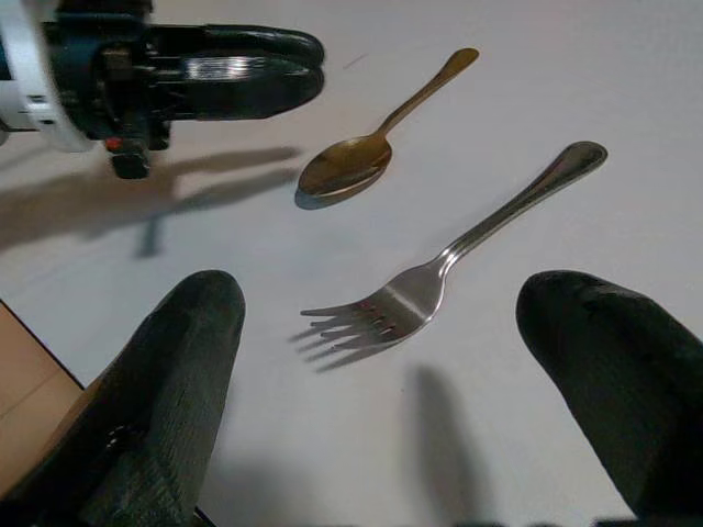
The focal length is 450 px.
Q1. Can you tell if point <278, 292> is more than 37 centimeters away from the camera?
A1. no

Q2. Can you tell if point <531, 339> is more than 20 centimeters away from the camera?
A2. no

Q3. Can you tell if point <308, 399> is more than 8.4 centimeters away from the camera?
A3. yes

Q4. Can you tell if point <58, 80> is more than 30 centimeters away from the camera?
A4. no

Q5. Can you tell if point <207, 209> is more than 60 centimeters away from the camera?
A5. no

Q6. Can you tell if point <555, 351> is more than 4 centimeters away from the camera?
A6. yes

